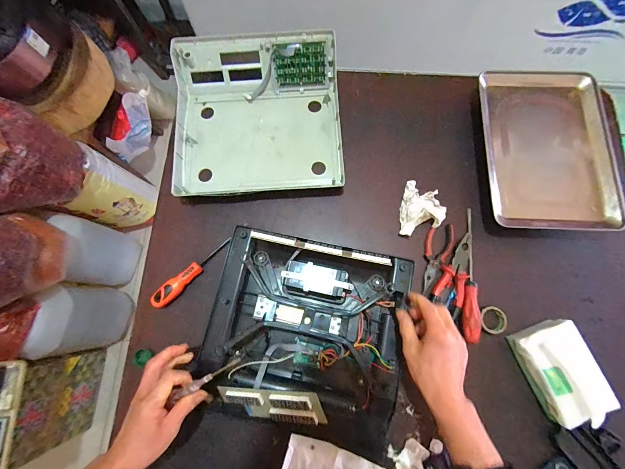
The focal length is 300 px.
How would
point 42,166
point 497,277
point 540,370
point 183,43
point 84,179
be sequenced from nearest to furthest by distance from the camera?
point 540,370 → point 497,277 → point 183,43 → point 42,166 → point 84,179

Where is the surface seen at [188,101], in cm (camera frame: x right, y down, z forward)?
(-28.0, -30.1, 66.9)

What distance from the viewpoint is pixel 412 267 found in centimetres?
52.2

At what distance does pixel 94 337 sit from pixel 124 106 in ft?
3.015

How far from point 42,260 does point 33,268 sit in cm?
3.3

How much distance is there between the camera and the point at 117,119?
1184mm

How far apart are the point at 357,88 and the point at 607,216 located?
21.47 inches

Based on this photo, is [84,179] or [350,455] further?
[84,179]

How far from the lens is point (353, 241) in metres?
0.601

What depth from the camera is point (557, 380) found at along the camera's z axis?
46.9cm

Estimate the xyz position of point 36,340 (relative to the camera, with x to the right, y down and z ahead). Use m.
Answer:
(-0.826, 0.319, 0.887)

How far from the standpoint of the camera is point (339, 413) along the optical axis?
1.665ft

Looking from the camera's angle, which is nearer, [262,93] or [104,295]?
[262,93]

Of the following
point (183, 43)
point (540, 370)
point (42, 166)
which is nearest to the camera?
point (540, 370)

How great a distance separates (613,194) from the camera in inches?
21.55

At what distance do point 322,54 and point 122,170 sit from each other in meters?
0.935

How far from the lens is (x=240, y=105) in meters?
0.667

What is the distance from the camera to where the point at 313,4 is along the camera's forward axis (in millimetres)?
1090

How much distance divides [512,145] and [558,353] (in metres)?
0.392

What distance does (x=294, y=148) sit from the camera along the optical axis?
0.638 m

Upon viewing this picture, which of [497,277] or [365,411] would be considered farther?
[497,277]

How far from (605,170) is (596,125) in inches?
4.00

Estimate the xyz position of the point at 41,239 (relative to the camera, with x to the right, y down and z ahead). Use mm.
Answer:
(-780, 15, 851)
